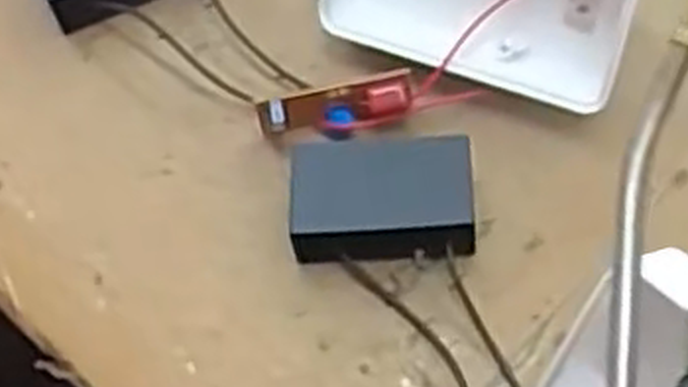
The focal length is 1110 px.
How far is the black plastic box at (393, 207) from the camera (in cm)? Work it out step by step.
Endpoints: (287, 199), (474, 199)
Actual span ≈ 5.1 cm
Span in the image = 474 - 287 = 187 px
Distance from the camera = focal length * actual span / span in the image = 1110 * 5.1 / 187 = 30.3 cm
